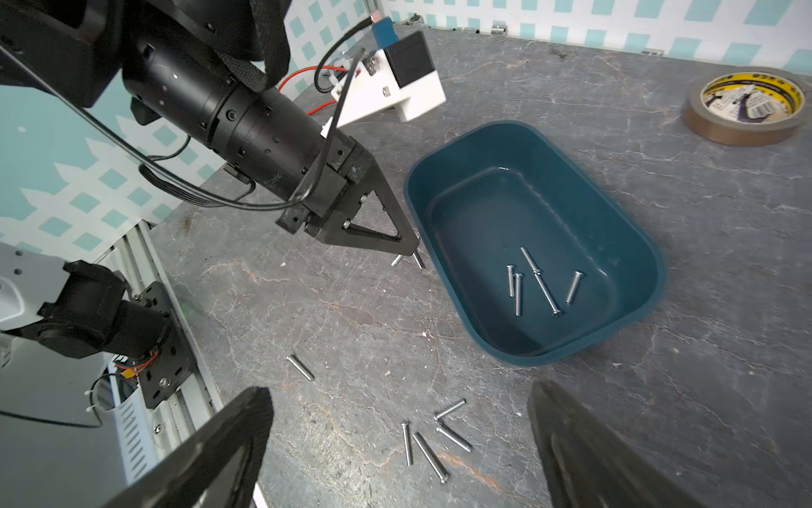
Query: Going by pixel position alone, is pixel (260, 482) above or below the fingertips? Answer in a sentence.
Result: Pixel (260, 482) appears below the fingertips in the photo.
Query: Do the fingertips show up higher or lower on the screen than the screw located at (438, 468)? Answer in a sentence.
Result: In the photo, the fingertips appear higher than the screw located at (438, 468).
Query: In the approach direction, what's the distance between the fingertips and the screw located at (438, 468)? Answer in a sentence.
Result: Along where the gripper points, the separation between its tips and the screw located at (438, 468) is 0.080 metres.
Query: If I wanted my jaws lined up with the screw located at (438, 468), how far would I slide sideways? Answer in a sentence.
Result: The left/right gap between the gripper fingers and the screw located at (438, 468) measures 0.032 metres to the right.
